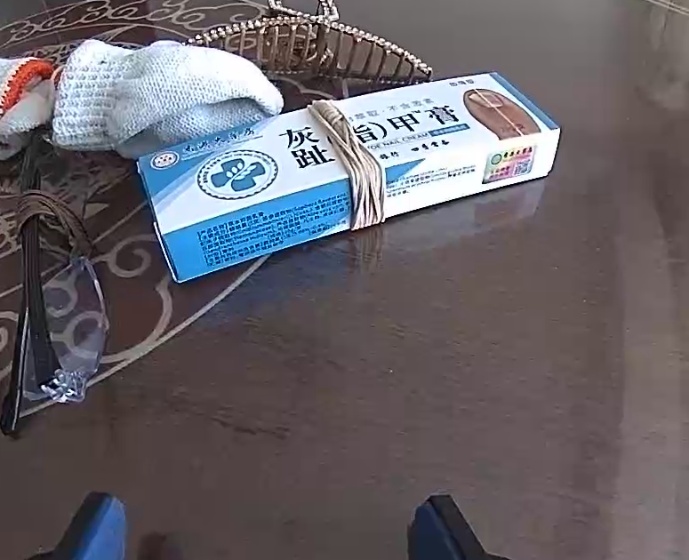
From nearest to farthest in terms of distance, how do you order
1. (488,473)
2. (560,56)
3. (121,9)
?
(488,473) → (560,56) → (121,9)

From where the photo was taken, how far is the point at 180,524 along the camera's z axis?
4.81 inches

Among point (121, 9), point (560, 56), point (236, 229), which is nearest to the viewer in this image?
point (236, 229)

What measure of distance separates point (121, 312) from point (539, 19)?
0.29 metres

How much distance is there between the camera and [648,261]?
0.18 meters

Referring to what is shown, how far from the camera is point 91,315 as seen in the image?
0.16m

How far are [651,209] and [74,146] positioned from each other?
0.731 feet

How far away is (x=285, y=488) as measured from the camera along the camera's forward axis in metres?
0.13

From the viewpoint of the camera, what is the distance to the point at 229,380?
0.484 feet

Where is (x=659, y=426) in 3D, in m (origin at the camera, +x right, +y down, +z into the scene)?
(0.095, 0.038, 0.139)

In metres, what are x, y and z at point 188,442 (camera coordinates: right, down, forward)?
(-0.041, 0.043, 0.136)

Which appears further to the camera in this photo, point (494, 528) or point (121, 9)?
point (121, 9)

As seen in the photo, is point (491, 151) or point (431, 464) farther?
point (491, 151)

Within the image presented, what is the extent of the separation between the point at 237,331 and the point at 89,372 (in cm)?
4.7

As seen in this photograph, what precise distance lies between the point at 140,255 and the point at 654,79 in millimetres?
285

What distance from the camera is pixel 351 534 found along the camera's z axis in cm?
12.2

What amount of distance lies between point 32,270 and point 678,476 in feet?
0.67

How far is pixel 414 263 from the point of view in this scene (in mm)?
173

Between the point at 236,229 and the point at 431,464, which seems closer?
the point at 431,464

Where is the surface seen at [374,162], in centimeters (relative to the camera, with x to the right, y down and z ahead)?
(1.0, -3.6, 16.6)

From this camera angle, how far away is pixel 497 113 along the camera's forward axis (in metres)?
0.18

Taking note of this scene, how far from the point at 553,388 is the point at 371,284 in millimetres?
63

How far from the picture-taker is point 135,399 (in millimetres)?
143
